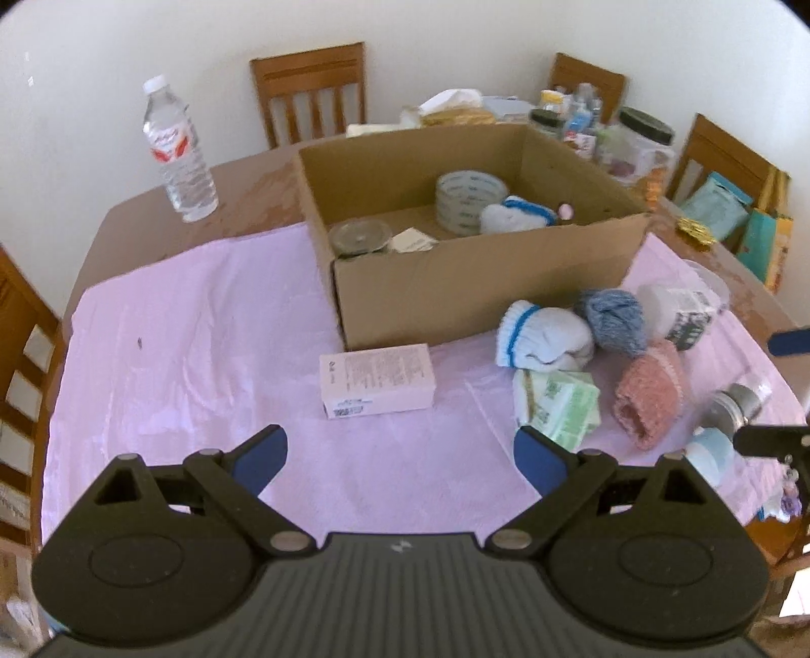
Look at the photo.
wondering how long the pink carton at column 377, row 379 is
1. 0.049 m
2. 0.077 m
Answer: 2
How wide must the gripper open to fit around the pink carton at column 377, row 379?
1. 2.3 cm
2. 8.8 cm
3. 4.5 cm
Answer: 3
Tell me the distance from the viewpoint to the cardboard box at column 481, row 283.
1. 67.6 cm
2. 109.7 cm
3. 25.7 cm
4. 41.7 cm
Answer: 3
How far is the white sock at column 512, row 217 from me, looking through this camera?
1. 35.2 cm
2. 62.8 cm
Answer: 1
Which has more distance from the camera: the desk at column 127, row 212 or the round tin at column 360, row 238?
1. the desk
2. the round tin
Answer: 1
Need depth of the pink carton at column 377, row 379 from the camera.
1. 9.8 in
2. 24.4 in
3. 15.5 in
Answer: 1
